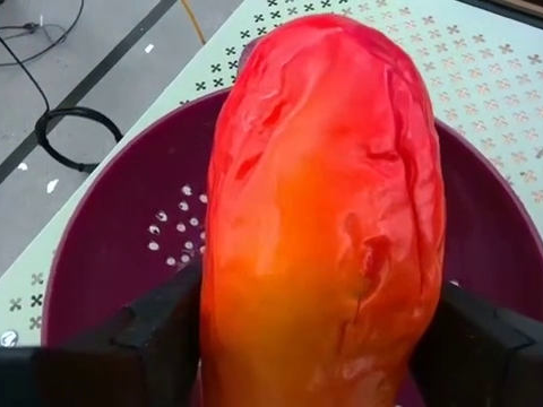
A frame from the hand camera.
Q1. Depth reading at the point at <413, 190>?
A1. about 7.3 centimetres

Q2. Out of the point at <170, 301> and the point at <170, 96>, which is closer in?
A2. the point at <170, 301>

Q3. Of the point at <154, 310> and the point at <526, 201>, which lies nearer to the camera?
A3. the point at <154, 310>

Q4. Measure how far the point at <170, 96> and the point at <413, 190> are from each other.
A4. about 18.3 centimetres

